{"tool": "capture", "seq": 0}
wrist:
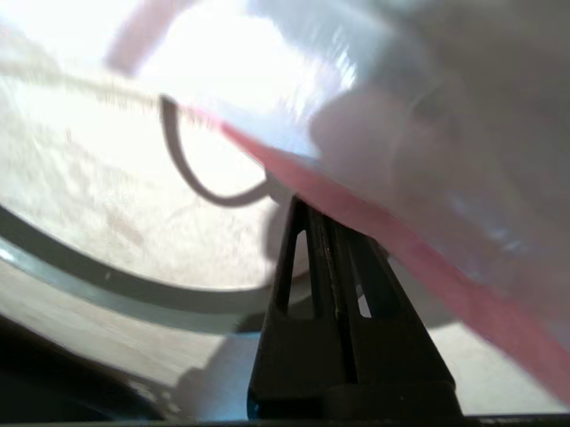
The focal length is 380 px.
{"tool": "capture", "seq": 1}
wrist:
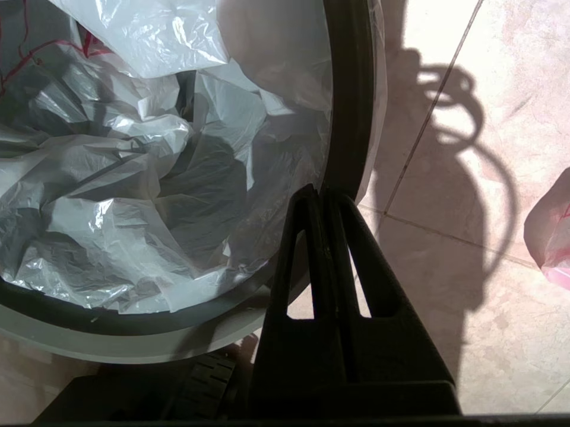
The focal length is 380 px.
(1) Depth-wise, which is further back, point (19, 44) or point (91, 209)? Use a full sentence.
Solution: Given point (19, 44) and point (91, 209), the farther one from the lens is point (19, 44).
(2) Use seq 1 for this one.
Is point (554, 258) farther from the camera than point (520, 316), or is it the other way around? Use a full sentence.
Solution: Between point (554, 258) and point (520, 316), the more distant from the lens is point (520, 316).
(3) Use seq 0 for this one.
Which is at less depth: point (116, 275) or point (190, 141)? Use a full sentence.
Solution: Of point (116, 275) and point (190, 141), the lower depth value goes to point (190, 141).
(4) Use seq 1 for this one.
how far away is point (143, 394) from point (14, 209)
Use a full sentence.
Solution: The distance from point (14, 209) to point (143, 394) is 17.7 inches.
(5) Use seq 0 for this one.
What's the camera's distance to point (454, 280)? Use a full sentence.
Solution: Point (454, 280) lies at roughly 5.8 inches from the camera.
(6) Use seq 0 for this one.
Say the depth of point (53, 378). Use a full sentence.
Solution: Point (53, 378) has a depth from the camera of 18.0 inches.
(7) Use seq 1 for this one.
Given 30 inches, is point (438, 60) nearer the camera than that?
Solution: yes
